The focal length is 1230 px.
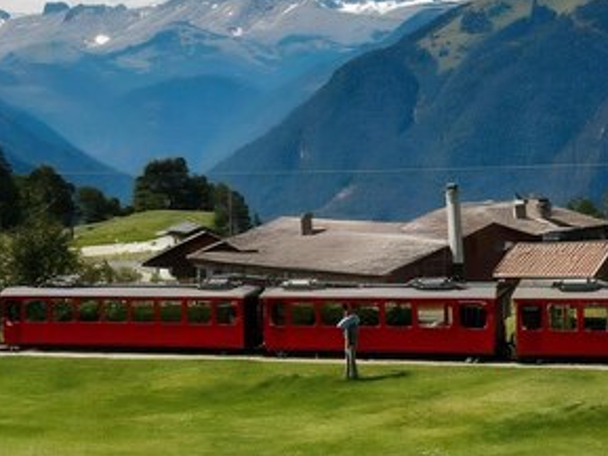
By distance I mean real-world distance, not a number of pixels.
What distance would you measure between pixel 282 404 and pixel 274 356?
9332mm

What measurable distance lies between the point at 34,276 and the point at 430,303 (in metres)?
26.4

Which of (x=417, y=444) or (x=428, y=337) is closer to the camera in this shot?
(x=417, y=444)

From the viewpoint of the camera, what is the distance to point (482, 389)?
1569 inches

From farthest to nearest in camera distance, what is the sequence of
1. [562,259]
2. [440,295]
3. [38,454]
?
[562,259]
[440,295]
[38,454]

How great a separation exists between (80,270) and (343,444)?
38163mm

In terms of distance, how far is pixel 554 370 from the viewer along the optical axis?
42.0 m

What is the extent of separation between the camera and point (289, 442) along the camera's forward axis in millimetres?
34347

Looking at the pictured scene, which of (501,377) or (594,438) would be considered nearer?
(594,438)

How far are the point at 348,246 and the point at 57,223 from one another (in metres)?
16.3

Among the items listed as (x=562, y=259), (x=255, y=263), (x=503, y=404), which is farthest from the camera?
(x=255, y=263)

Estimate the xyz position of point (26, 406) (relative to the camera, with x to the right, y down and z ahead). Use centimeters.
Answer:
(-949, 613, 4274)

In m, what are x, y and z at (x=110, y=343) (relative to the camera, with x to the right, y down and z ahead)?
(-8.36, 5.02, 53.89)

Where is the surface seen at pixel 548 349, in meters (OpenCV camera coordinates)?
(9.00, 4.50, 45.08)

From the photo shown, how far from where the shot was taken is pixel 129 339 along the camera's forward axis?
53475 millimetres

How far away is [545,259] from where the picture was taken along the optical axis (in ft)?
208

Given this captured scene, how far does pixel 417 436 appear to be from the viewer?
34.4 m

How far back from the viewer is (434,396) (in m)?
39.9

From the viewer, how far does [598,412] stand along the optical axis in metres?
35.2

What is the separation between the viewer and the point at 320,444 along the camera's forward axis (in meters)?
33.7

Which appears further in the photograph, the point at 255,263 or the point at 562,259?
the point at 255,263

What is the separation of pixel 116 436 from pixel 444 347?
15.4 meters

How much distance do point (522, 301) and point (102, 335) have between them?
1907 cm
